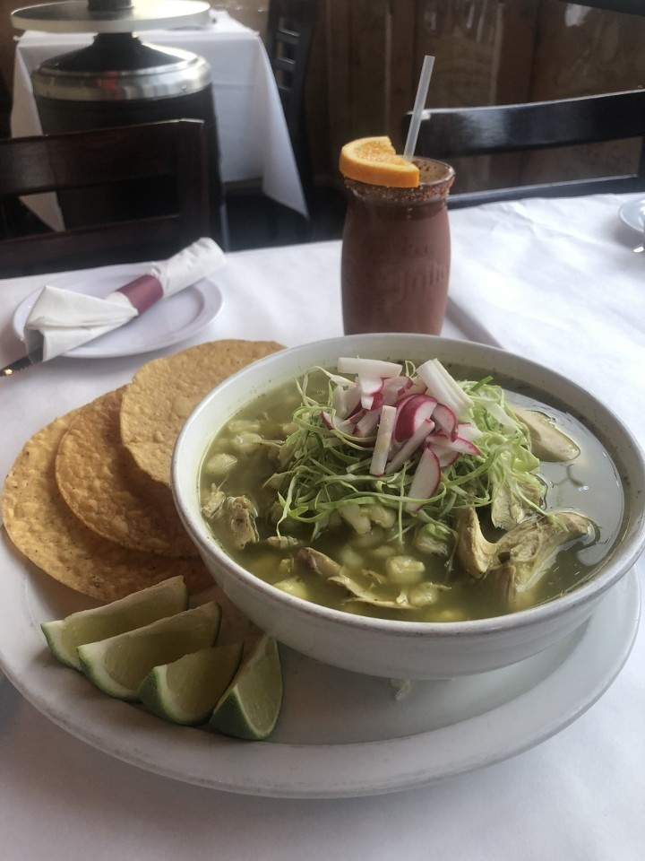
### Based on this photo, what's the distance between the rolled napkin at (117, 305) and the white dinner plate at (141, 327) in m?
I'd say 0.028 metres.

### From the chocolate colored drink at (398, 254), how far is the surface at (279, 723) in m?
I'd say 0.326 metres.

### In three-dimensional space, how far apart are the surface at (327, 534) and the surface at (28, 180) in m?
It's about 0.532 metres.

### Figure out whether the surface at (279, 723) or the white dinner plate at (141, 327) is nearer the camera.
The closer one is the surface at (279, 723).

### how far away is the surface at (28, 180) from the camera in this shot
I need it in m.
Somewhere near 0.917 metres.

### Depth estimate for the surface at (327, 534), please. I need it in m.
Maybe 0.544 metres.

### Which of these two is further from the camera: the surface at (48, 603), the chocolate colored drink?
The chocolate colored drink is more distant.

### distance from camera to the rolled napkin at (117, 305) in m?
0.775 metres.

